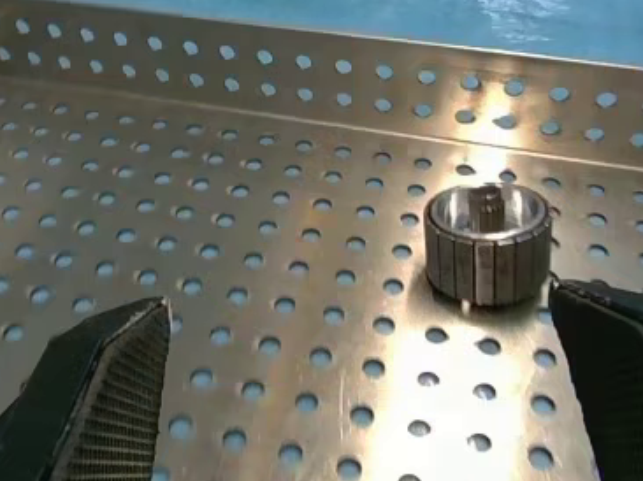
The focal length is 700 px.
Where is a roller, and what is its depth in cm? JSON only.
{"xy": [487, 246], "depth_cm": 20.0}
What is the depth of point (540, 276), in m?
0.211
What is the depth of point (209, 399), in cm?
19.4
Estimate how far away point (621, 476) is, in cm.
8.5
